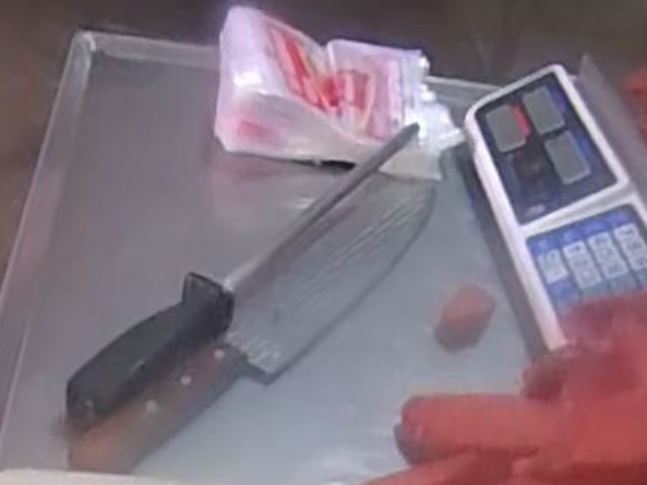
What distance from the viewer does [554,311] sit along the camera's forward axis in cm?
68.6

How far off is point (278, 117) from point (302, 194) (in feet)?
0.203

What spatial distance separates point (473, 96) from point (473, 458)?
544 millimetres

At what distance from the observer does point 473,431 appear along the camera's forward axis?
59.0 cm

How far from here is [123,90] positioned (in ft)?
2.962

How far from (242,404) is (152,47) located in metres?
0.461

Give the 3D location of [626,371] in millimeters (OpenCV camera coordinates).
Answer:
(175, 74, 610)

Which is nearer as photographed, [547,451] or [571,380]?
[547,451]

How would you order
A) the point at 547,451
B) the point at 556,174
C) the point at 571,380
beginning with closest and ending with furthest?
the point at 547,451 → the point at 571,380 → the point at 556,174

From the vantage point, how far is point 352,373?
658 millimetres

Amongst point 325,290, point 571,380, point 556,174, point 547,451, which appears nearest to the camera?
point 547,451

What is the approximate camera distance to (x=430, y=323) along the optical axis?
72.1 centimetres

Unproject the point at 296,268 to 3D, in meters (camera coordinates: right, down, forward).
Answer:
(-0.019, 0.018, 0.741)

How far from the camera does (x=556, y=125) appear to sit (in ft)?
2.834

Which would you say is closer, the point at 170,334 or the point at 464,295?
the point at 170,334

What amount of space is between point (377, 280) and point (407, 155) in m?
0.159

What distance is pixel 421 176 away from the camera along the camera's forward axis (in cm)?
87.5

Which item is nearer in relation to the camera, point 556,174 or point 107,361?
point 107,361

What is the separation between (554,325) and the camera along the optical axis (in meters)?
0.685

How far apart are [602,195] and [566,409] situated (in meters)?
0.239

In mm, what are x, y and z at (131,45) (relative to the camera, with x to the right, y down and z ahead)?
(-176, -180, 977)

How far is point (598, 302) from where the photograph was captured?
0.673 metres

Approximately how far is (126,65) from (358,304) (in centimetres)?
35.7
